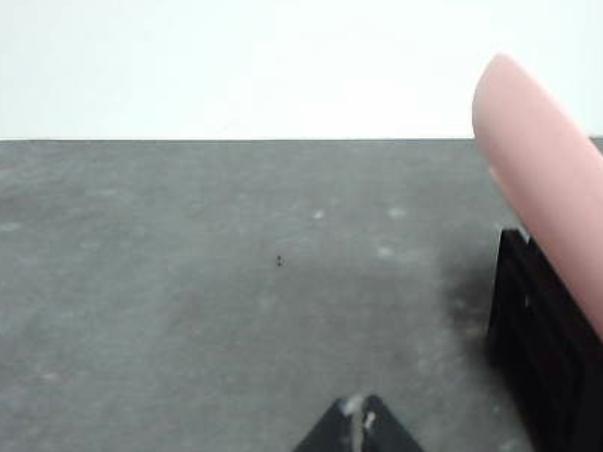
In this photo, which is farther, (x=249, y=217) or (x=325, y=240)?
(x=249, y=217)

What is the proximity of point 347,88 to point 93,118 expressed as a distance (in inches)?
10.30

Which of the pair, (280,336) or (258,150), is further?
(258,150)

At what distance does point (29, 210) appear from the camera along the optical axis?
0.576 m

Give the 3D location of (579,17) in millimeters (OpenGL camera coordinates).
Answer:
(281, 212, -675)

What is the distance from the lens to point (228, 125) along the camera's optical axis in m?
0.721

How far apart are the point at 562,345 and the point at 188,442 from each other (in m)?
0.175

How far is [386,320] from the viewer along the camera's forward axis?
40.7 cm

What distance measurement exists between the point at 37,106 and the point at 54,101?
0.67 inches

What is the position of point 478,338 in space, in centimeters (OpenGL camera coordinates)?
(10.4, -6.6, -38.7)

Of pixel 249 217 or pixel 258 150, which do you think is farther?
pixel 258 150

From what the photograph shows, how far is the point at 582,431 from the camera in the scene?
0.805 ft

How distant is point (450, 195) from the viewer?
1.934 feet

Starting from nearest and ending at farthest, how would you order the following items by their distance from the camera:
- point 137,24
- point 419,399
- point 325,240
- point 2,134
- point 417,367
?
point 419,399, point 417,367, point 325,240, point 137,24, point 2,134

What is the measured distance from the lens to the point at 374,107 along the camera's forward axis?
0.713m

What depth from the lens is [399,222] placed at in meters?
0.539

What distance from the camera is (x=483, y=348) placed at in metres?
0.377

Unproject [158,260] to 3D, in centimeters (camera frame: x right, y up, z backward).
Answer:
(-10.0, -2.5, -48.7)

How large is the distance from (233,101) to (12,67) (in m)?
0.213

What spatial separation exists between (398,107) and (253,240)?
276 millimetres

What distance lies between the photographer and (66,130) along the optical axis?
72.3 centimetres

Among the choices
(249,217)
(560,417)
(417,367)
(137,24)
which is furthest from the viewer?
(137,24)

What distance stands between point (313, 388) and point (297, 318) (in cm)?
6.8
